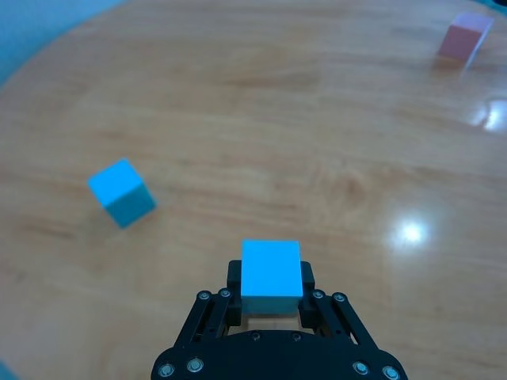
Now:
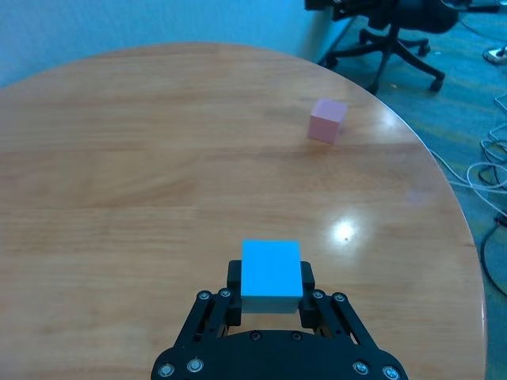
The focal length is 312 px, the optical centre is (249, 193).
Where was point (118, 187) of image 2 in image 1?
[247, 72]
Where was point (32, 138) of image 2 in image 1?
[171, 31]
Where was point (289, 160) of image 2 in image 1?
[416, 70]
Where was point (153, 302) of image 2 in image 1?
[277, 158]
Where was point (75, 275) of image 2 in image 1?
[209, 129]
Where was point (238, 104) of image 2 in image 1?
[364, 21]
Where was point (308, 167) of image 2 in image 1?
[436, 78]
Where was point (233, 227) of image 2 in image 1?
[355, 114]
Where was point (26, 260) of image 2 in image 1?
[168, 113]
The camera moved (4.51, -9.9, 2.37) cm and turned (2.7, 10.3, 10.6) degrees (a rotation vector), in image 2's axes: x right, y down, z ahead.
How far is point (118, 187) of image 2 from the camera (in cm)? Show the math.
Match in image 1: (247, 72)
Lens distortion: small
Corrected for the turn = (247, 72) rotated by (-2.7, -10.3, -10.6) degrees = (170, 94)
Disparity in y = 94 − 187 = -93 px
Pixels from centre = 94 − 193 = -99 px
Depth = (focal length × move down − pixels from centre × move ahead) ÷ disparity = (312 × (-9.9) − (-99) × 2.37) ÷ (-93) = (-3088.8 − (-234.63)) ÷ (-93) = -2854.17 ÷ (-93) = 30.7 cm
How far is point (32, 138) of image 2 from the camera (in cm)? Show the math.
Match in image 1: (171, 31)
Lens distortion: small
Corrected for the turn = (171, 31) rotated by (-2.7, -10.3, -10.6) degrees = (81, 61)
Disparity in y = 61 − 138 = -77 px
Pixels from centre = 61 − 193 = -132 px
Depth = (focal length × move down − pixels from centre × move ahead) ÷ disparity = (312 × (-9.9) − (-132) × 2.37) ÷ (-77) = (-3088.8 − (-312.84)) ÷ (-77) = -2775.96 ÷ (-77) = 36.1 cm
